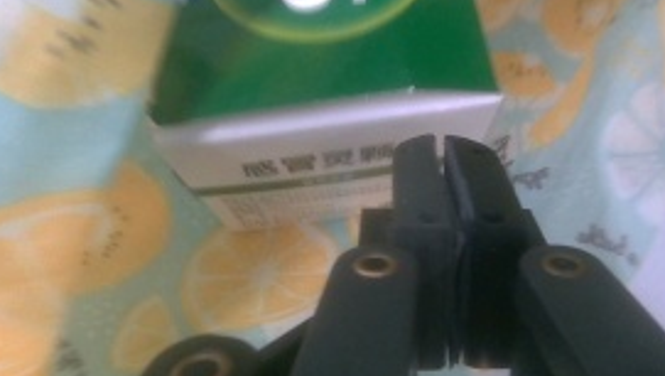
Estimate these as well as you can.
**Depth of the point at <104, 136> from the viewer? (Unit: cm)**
About 19.1 cm from the camera.

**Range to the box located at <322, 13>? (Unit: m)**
0.117 m, roughly.

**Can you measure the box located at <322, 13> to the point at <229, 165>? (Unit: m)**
roughly 0.042 m

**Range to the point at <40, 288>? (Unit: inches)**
Estimated at 6.7 in.

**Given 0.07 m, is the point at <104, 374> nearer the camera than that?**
No.

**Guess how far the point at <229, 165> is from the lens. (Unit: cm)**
It's roughly 13.0 cm from the lens.

